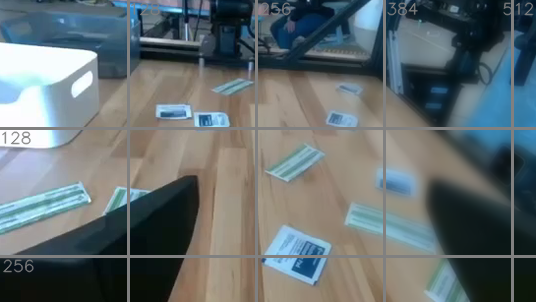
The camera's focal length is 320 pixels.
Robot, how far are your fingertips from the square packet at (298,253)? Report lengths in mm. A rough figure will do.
Close to 194 mm.

